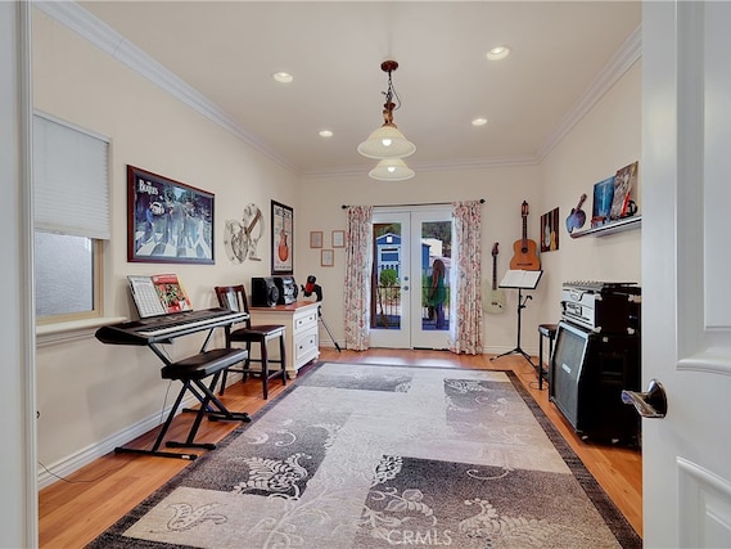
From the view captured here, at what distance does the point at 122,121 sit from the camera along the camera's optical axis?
98.5 inches

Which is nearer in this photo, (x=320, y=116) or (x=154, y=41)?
(x=154, y=41)

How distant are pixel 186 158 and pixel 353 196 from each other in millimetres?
2735

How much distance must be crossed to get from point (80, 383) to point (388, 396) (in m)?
2.28

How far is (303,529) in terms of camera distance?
64.3 inches

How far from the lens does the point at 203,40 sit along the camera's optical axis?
7.99 feet

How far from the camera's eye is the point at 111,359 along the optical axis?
2.43 m

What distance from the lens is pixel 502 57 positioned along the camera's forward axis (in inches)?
102

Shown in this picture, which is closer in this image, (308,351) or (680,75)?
(680,75)

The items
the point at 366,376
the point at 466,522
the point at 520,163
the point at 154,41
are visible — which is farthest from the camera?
the point at 520,163

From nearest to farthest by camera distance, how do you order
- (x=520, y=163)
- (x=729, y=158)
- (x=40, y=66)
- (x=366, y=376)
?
(x=729, y=158), (x=40, y=66), (x=366, y=376), (x=520, y=163)

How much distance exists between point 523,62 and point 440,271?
3044 millimetres

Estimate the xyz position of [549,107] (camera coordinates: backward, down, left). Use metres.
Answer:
(-3.43, -1.57, -1.73)

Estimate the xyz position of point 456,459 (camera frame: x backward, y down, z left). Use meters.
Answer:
(-2.23, 1.13, -0.56)

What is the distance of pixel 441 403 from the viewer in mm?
3178

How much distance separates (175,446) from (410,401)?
1.83 m

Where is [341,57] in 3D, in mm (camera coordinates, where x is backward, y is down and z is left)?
(-2603, -1548, 173)

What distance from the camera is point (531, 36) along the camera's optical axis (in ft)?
7.75

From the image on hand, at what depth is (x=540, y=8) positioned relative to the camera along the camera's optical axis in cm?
210

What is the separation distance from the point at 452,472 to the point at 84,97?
3.13 meters

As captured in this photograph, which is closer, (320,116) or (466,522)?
(466,522)

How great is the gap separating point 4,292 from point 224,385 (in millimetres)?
2907

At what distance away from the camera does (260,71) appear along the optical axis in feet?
9.25
